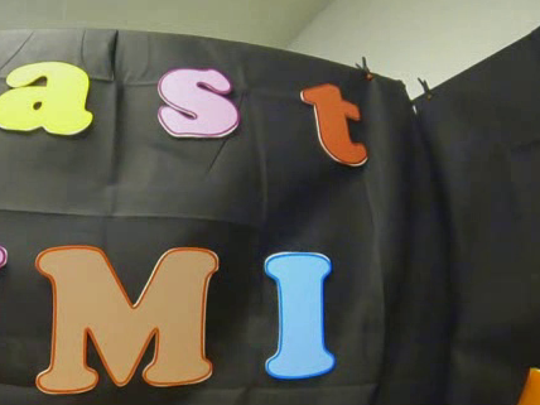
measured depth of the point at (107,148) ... 29 inches
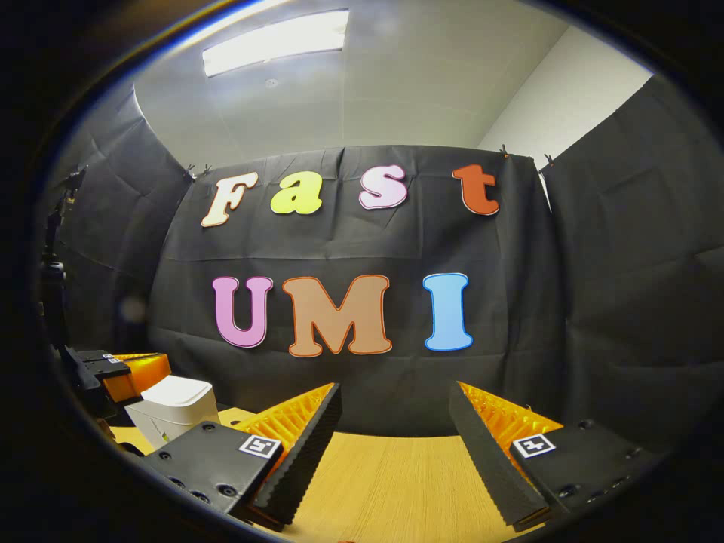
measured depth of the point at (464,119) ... 66 inches
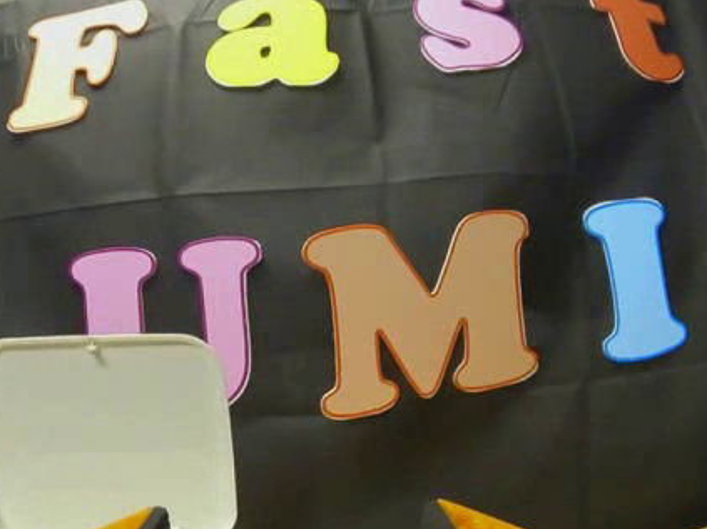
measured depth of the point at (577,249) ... 29 inches
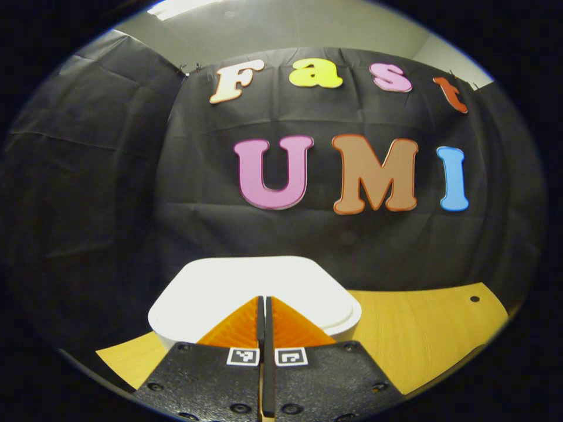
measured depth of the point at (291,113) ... 24 inches
